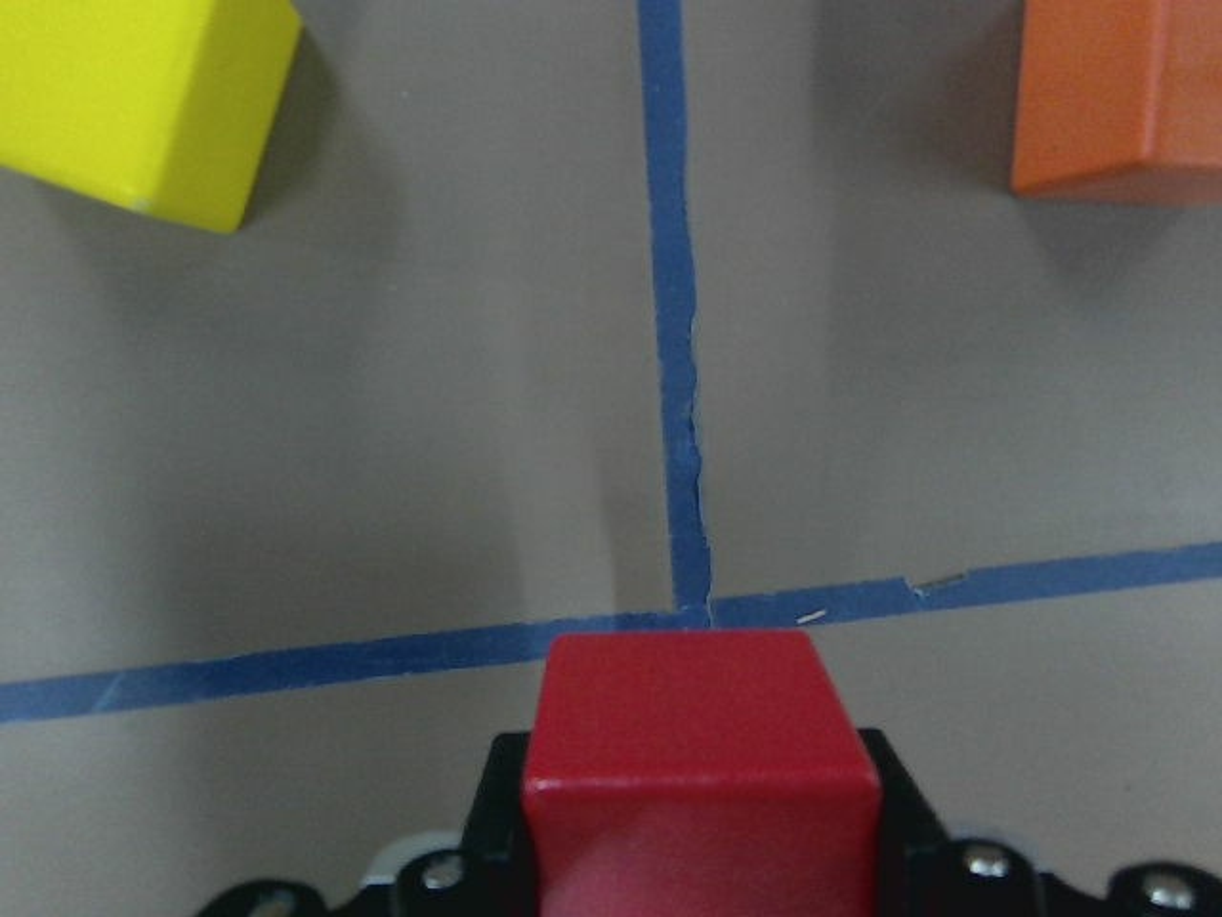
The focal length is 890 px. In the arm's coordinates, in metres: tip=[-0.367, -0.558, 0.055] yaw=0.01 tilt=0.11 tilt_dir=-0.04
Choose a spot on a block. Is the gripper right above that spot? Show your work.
Block: at (695, 747)
Where the gripper would land: (684, 779)
Error right in the picture ≈ -0.002 m
Error up in the picture ≈ 0.016 m
Picture right, in the arm's axes = (cos(yaw), sin(yaw)) = (cos(0.01), sin(0.01)) = (1.000, 0.010)
Picture up, in the arm's axes = (-sin(yaw), cos(yaw)) = (-0.010, 1.000)
Move = error right × picture right + error up × picture up = -0.002 × (1.000, 0.010) + 0.016 × (-0.010, 1.000) = (-0.002, 0.016) m
Goal = tip + move = (-0.367, -0.558) + (-0.002, 0.016) = (-0.369, -0.542) m
Distance to move = √((-0.002)² + 0.016²) = 0.016 m
Lined up (within 0.02 m)? 0.016 < 0.02, so yes
